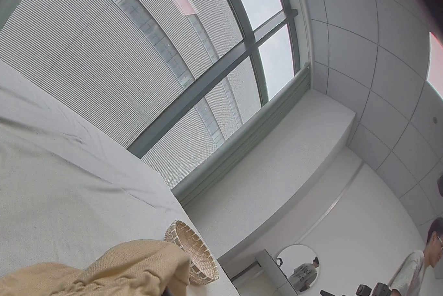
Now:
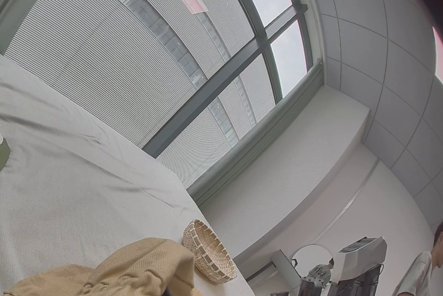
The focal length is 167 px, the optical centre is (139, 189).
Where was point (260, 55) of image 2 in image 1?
[248, 58]
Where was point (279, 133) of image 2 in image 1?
[264, 136]
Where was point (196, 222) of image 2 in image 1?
[178, 223]
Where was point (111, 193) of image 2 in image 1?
[90, 193]
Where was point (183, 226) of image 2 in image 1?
[164, 227]
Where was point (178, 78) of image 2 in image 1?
[166, 79]
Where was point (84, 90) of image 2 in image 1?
[68, 88]
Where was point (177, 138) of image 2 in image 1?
[162, 138]
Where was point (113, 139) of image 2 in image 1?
[97, 138]
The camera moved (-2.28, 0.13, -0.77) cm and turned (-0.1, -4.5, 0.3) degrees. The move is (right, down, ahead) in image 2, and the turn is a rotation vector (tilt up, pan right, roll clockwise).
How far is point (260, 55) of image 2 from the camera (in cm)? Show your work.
Same point in image 1: (248, 58)
Lens distortion: too large to triangulate
Depth by eye ≈ 109.0 cm
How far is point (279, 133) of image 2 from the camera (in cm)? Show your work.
Same point in image 1: (264, 136)
Lens distortion: too large to triangulate
Depth by eye ≈ 162.9 cm
